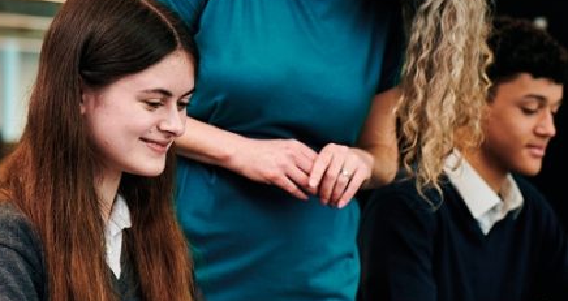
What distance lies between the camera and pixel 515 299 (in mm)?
2489

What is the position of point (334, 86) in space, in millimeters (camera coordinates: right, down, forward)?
(78, -99, 2074)

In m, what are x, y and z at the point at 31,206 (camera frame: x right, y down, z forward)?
(-0.30, 0.07, 1.57)

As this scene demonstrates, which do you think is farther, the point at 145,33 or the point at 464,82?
the point at 464,82

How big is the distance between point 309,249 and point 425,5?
431 mm

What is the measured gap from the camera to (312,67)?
205 cm

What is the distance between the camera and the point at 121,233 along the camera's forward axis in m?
1.75

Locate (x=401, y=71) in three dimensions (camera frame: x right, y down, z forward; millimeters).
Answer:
(191, -129, 2161)

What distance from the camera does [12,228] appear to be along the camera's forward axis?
4.99 feet

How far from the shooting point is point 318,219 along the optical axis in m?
2.13

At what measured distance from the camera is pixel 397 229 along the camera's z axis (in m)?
2.36

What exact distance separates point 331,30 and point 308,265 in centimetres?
37

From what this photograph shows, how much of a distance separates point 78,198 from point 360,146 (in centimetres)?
74

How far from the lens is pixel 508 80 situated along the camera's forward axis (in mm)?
2643

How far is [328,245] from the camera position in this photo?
7.03 feet

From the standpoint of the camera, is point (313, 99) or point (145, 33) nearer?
point (145, 33)

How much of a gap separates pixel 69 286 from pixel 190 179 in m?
0.54

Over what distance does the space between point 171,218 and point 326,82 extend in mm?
384

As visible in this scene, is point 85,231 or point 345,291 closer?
point 85,231

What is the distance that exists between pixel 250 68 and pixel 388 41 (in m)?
0.28

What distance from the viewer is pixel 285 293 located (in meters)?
2.11
